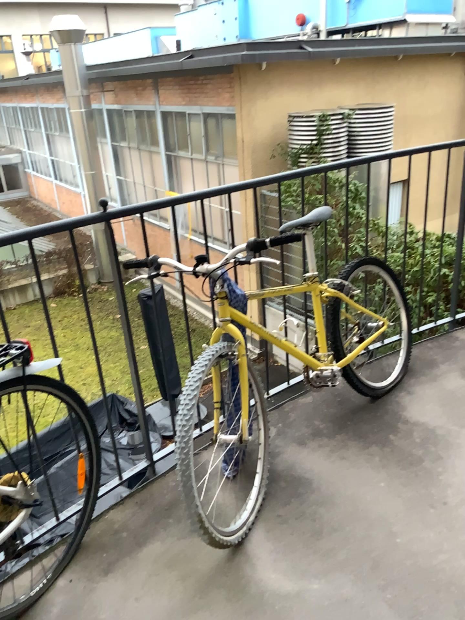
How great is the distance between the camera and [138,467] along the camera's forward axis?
1.89 meters

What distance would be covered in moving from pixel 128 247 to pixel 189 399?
56 cm

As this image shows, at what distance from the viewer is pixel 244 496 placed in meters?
1.71

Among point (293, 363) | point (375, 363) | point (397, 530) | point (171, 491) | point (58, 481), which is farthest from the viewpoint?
point (375, 363)

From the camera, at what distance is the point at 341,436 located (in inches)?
82.2

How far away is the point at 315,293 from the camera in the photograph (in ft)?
6.86

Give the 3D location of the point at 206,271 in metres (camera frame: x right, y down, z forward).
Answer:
(-0.08, -0.10, 1.68)

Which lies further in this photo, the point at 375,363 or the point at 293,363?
the point at 375,363

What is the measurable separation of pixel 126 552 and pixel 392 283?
164cm

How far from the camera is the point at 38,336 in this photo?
188 cm

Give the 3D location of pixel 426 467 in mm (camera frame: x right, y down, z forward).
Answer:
(717, 605, 1893)

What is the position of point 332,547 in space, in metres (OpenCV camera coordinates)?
(0.31, 0.76, 1.61)

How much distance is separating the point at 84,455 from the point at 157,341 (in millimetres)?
439

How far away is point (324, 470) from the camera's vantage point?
75.3 inches

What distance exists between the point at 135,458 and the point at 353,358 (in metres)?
0.95

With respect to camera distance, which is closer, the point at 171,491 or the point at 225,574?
the point at 225,574

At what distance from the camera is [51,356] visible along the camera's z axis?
5.09ft

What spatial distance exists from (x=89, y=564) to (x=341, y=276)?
4.91 feet

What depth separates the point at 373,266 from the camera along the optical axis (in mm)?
2412

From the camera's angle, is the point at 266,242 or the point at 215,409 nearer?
the point at 266,242

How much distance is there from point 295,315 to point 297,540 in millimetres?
936

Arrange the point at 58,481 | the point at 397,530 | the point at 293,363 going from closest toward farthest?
the point at 58,481 < the point at 397,530 < the point at 293,363

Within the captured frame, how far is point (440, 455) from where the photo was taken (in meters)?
1.95
